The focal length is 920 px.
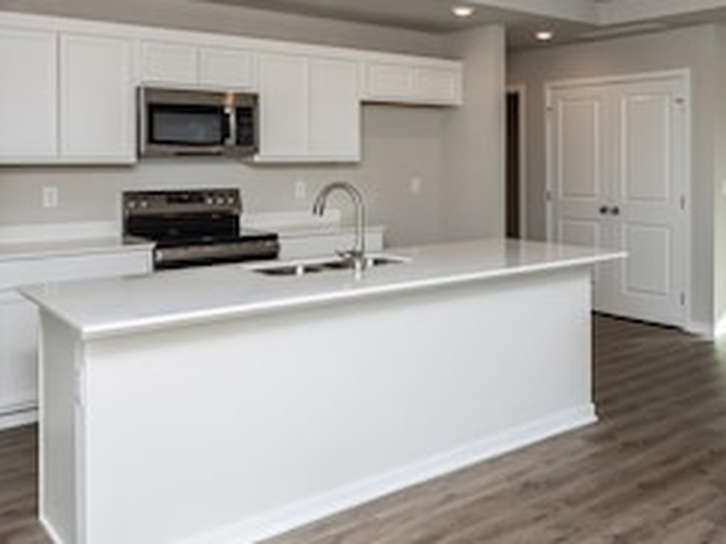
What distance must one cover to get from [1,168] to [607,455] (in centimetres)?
371

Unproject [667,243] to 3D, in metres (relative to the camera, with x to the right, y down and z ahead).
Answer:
(2.45, -0.23, 7.06)

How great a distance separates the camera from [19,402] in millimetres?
5071

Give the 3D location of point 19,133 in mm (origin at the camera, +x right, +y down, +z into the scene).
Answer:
(-1736, -716, 5216)

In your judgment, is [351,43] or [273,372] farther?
[351,43]

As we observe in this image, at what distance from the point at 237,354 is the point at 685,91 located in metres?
4.78

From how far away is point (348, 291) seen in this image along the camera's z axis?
11.4ft

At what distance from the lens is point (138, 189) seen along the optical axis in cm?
601

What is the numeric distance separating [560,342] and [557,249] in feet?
1.67

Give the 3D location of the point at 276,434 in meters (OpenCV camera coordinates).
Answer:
(-0.30, 0.61, 3.51)

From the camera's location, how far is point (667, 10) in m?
6.16

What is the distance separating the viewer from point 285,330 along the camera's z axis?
11.5 ft

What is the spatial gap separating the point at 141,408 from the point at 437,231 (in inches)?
178

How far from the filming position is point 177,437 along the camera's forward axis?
3264 mm

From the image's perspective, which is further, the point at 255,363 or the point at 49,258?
the point at 49,258

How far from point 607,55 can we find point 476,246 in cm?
325

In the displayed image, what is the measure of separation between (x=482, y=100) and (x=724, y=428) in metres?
3.45

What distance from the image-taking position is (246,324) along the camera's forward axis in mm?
3406

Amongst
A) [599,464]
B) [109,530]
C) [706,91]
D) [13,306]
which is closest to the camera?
[109,530]

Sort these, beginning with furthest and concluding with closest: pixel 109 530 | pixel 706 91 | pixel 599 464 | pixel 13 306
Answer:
pixel 706 91 > pixel 13 306 > pixel 599 464 > pixel 109 530

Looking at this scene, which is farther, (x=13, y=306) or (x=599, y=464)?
(x=13, y=306)

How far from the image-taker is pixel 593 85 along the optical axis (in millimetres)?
7556

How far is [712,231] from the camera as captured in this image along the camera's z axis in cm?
669
